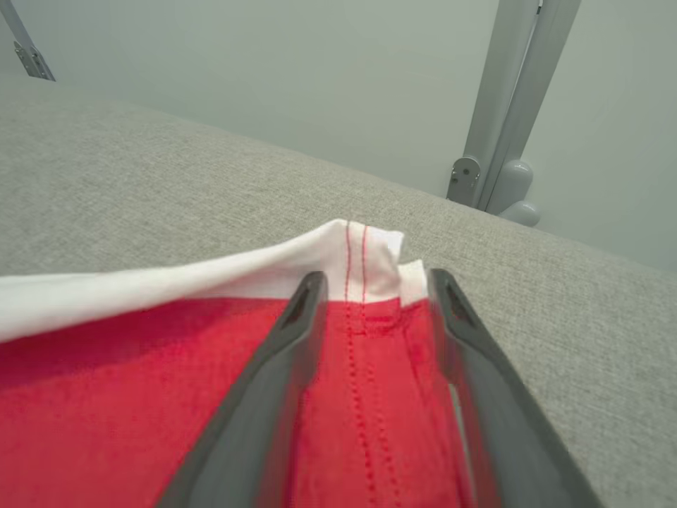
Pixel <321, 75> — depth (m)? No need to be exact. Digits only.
0.46
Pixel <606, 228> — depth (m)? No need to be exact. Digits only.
0.40
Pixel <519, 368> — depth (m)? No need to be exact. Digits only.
0.11
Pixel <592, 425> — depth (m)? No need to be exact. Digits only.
0.09
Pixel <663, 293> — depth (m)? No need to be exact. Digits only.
0.13
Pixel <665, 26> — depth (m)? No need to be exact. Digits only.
0.27
